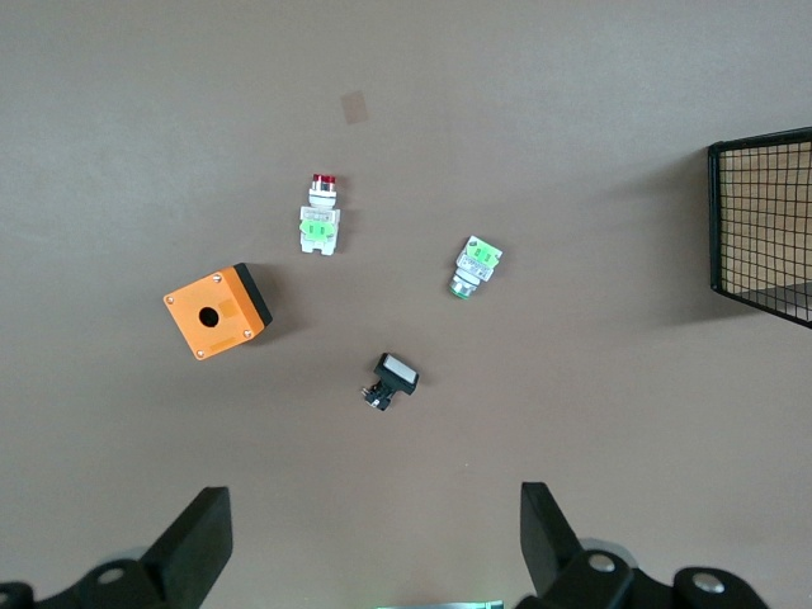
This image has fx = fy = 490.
Do we move right or left to line up with the red button at [321, 218]?
Answer: left
Tell me the distance from the viewpoint to the red button at [321, 218].
Answer: 51.6 centimetres
Ignoring left-right and up-down, how far ahead of the fingers along the gripper's axis is the orange box at [216, 311]?
Answer: 34.4 centimetres
